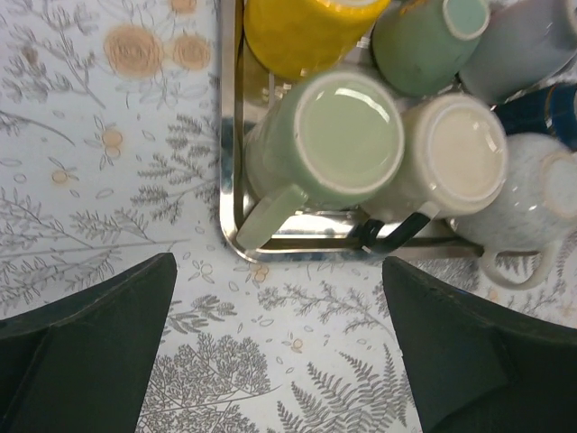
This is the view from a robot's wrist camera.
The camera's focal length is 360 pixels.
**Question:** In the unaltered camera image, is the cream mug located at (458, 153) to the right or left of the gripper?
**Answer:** right

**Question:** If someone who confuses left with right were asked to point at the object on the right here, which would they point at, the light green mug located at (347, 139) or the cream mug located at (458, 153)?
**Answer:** the light green mug

